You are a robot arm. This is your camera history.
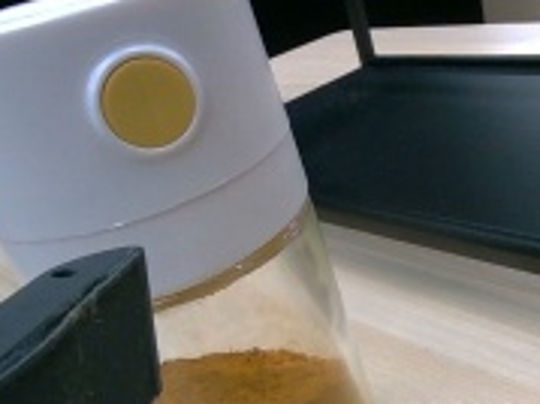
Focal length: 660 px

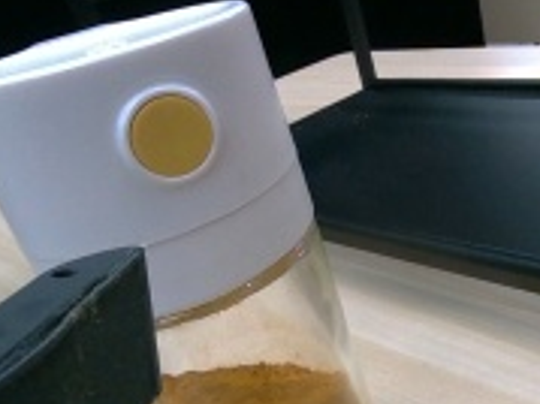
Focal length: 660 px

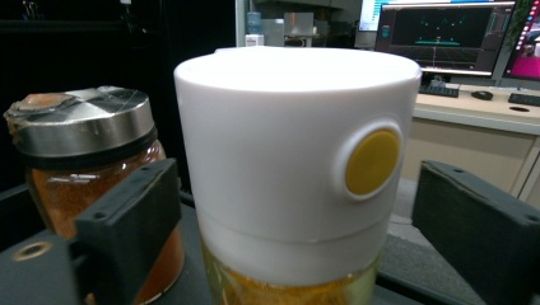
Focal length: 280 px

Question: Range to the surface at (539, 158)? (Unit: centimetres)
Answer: ~114.1 centimeters

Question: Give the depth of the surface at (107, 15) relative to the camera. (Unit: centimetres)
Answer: ~114.8 centimeters

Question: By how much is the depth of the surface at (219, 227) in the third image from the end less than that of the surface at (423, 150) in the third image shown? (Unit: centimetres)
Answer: 129.6 centimeters

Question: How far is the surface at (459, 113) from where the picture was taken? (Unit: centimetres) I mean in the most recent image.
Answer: ~125.1 centimeters

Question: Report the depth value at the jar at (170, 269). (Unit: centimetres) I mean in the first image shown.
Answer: ~7.8 centimeters

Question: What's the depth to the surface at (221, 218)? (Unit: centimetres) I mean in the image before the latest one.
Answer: ~8.4 centimeters

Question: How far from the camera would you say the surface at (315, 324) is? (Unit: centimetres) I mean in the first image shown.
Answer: ~9.2 centimeters

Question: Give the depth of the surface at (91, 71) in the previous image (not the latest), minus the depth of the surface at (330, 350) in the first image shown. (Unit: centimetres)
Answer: -2.0 centimeters

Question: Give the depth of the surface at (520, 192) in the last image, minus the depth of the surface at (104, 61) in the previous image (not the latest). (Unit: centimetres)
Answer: 114.8 centimeters

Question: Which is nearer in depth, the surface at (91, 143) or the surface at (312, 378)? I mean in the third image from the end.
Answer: the surface at (91, 143)

